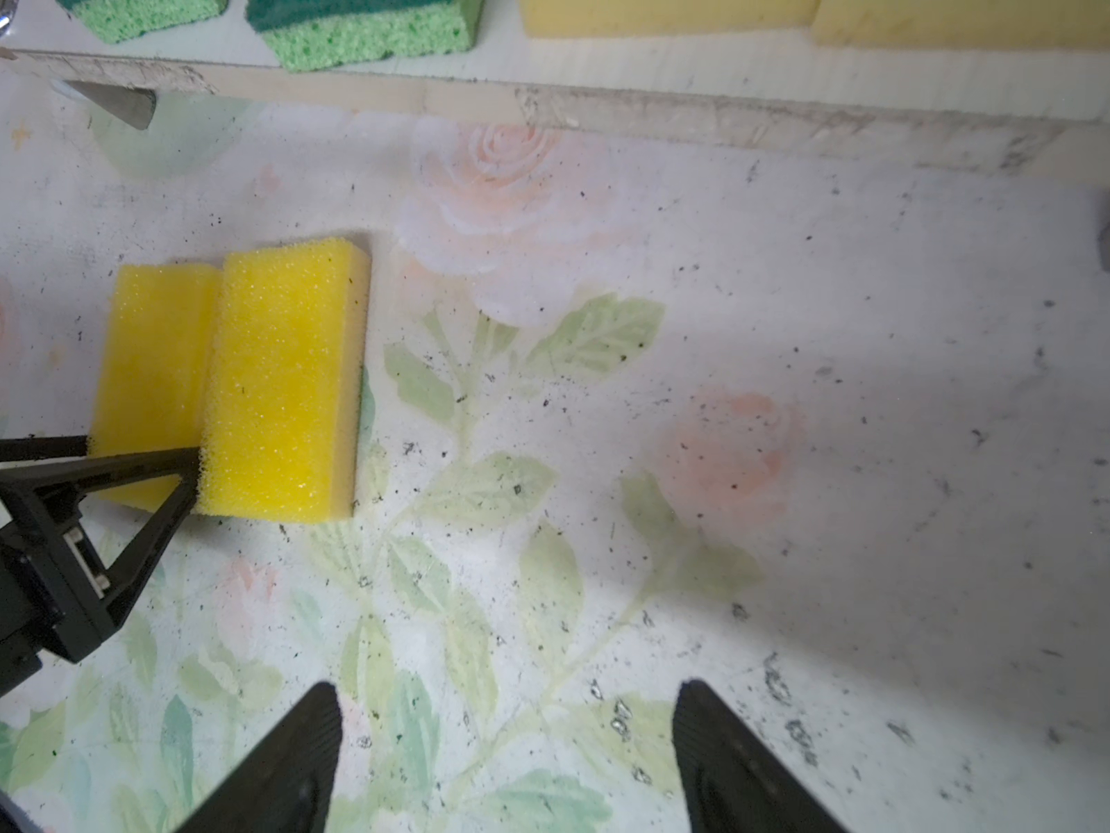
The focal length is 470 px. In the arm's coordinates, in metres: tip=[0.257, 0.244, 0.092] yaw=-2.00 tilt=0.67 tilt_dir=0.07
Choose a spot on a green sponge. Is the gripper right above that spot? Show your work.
Green sponge: at (314, 33)
Going straight down, the gripper lands at: (583, 611)
Gap right in the picture ≈ -0.060 m
Gap up in the picture ≈ 0.167 m
Picture right, in the arm's axes = (cos(yaw), sin(yaw)) = (cos(-2.00), sin(-2.00)) = (-0.416, -0.909)
Picture up, in the arm's axes = (-sin(yaw), cos(yaw)) = (0.909, -0.416)
Move = gap right × picture right + gap up × picture up = -0.060 × (-0.416, -0.909) + 0.167 × (0.909, -0.416) = (0.177, -0.015) m
Goal = tip + move = (0.257, 0.244) + (0.177, -0.015) = (0.434, 0.229) m
Distance to move = √(0.177² + (-0.015)²) = 0.178 m
Lined up (within 0.02 m)? 0.178 ≥ 0.02, so no
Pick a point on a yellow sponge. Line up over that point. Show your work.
Yellow sponge: at (287, 360)
Going straight down, the gripper lands at: (583, 611)
Gap right in the picture ≈ -0.124 m
Gap up in the picture ≈ 0.095 m
Picture right, in the arm's axes = (cos(yaw), sin(yaw)) = (cos(-2.00), sin(-2.00)) = (-0.416, -0.909)
Picture up, in the arm's axes = (-sin(yaw), cos(yaw)) = (0.909, -0.416)
Move = gap right × picture right + gap up × picture up = -0.124 × (-0.416, -0.909) + 0.095 × (0.909, -0.416) = (0.138, 0.073) m
Goal = tip + move = (0.257, 0.244) + (0.138, 0.073) = (0.395, 0.317) m
Distance to move = √(0.138² + 0.073²) = 0.156 m
Lined up before moving (within 0.02 m)? 0.156 ≥ 0.02, so no
